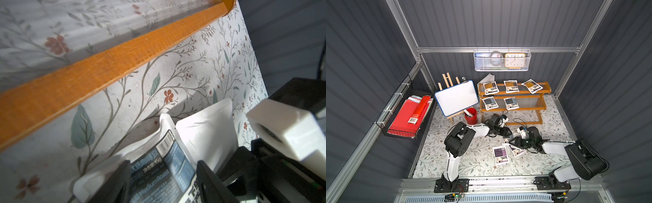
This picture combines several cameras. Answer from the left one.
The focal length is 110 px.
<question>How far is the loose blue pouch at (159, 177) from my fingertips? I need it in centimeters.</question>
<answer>2.1 cm.</answer>
